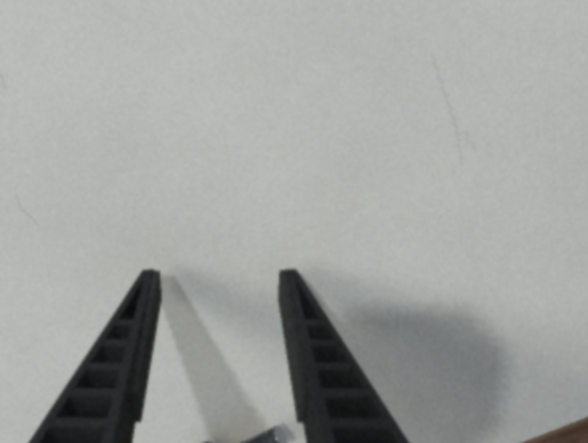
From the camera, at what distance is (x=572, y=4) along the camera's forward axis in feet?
0.286

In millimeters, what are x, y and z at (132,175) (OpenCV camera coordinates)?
(-34, -10, 92)

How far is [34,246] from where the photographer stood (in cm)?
9.8

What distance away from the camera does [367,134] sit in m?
0.095

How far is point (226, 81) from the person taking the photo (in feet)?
0.279

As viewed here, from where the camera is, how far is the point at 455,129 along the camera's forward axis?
0.097m

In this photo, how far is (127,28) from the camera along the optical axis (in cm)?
7.7

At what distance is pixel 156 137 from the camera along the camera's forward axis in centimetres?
8.9

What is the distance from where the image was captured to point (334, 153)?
9.6cm

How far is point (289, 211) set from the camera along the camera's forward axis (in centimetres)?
10.2
